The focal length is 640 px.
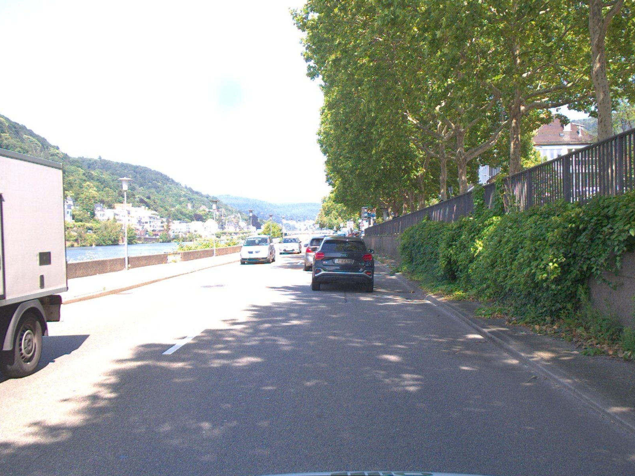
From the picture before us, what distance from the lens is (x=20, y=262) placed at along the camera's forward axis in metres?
7.11

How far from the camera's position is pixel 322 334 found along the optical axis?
33.6ft

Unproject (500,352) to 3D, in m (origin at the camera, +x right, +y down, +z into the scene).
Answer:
(2.52, 1.50, 8.69)

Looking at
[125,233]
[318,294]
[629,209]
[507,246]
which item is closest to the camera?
[629,209]

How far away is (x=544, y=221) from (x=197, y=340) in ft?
18.2

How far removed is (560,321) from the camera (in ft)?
30.6

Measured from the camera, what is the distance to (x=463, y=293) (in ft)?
47.4

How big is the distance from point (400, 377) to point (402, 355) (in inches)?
56.1

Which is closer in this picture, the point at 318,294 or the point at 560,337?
the point at 560,337

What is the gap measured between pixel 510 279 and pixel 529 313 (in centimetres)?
105

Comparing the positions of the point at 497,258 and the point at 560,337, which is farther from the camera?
the point at 497,258

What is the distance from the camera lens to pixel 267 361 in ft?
26.3

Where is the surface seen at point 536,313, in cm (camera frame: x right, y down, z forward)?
(332, 110, 959)

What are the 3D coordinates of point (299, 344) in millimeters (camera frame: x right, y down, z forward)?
(-266, 1466, 9319)

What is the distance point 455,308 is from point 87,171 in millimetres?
7374

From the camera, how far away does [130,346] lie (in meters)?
9.21

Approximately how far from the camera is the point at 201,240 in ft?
178

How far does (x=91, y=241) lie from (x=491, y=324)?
20.6ft

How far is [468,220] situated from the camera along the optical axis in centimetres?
1615

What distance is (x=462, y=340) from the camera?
9.71m

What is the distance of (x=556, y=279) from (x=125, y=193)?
2387 centimetres

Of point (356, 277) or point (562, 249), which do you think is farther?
point (356, 277)

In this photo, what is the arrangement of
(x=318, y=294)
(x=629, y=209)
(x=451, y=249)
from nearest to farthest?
(x=629, y=209)
(x=451, y=249)
(x=318, y=294)
